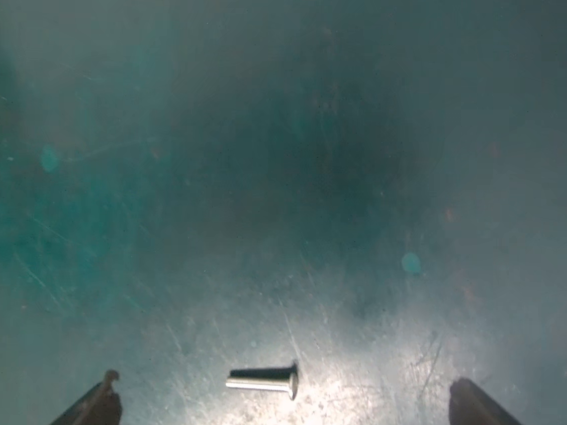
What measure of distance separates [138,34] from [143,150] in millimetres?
64

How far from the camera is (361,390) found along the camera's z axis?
0.582ft

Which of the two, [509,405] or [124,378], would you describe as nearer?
[509,405]

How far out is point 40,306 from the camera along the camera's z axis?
0.201 m

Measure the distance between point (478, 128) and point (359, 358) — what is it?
0.125m

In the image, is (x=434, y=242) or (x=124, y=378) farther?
(x=124, y=378)

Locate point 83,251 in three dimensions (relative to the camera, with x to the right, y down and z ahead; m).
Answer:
(-0.117, 0.021, 0.198)

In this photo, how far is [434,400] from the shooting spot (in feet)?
0.567

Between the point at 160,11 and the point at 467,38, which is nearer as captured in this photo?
the point at 467,38

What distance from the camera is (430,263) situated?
173 millimetres

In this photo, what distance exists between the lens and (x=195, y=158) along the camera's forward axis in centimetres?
18.9

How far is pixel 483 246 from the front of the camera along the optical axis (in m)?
0.170

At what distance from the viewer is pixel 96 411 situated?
0.083 m

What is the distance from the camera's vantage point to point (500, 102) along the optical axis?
169 millimetres

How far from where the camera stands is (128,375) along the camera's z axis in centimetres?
19.4

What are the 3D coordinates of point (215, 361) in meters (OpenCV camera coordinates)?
(-0.037, 0.077, 0.187)

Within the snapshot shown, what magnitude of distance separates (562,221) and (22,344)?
0.302 meters

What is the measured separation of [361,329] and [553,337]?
0.297 feet

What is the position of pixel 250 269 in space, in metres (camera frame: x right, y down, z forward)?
(-0.017, 0.029, 0.185)

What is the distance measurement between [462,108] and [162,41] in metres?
0.167

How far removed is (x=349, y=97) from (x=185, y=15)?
10.4 centimetres
